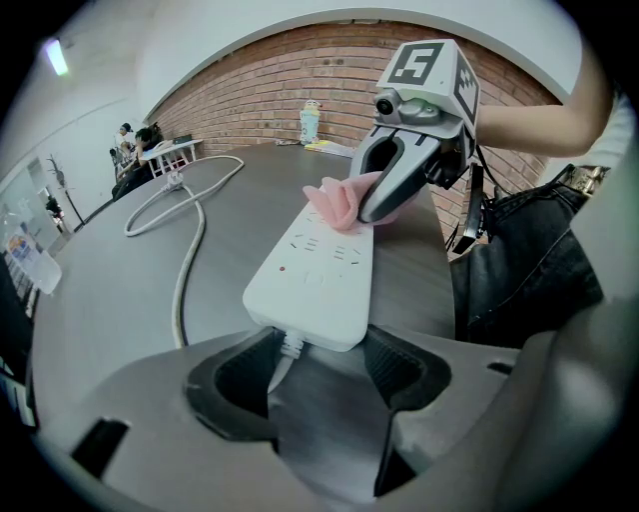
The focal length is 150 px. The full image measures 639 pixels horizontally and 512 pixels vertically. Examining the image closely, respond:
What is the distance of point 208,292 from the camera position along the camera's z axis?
119 millimetres

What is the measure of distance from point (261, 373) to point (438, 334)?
15.0 cm

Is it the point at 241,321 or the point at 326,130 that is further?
the point at 326,130

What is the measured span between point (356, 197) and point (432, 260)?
0.469 ft

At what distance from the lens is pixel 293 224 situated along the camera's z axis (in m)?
0.15

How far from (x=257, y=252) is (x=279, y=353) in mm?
104

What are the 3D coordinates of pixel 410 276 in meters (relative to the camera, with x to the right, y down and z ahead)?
(0.103, 0.026, 0.156)

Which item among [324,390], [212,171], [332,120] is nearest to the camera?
[324,390]

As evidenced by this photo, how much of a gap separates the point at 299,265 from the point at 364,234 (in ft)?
0.26

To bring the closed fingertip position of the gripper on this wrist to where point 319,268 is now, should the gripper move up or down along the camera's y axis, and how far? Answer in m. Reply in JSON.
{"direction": "up", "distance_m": 0.042}

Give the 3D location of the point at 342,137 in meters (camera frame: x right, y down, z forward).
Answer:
(0.117, -0.605, 0.668)

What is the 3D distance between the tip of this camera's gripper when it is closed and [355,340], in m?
0.03

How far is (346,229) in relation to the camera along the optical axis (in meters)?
0.15

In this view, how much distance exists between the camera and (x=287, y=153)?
0.51 metres

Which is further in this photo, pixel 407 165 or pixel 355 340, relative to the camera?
pixel 407 165

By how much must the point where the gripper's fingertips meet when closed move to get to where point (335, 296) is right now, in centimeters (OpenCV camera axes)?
(0.3, -2.4, -1.0)

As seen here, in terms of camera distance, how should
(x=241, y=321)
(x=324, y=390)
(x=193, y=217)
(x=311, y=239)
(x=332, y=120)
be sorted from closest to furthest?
(x=324, y=390) < (x=241, y=321) < (x=311, y=239) < (x=193, y=217) < (x=332, y=120)

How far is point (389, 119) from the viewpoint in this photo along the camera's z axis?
4.71 inches

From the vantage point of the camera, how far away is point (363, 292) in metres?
0.10

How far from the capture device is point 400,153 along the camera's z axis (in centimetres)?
11.7

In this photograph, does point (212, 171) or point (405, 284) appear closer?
point (405, 284)

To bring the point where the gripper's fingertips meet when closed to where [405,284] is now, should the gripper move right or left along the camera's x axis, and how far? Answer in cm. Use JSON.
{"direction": "right", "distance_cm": 8.4}

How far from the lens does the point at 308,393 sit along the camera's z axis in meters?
0.08

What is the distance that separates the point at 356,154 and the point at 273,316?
0.621ft

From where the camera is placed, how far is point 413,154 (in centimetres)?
10.8

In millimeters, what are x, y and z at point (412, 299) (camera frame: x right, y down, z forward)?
(94, 46, 136)

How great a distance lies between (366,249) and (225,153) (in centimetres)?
70.3
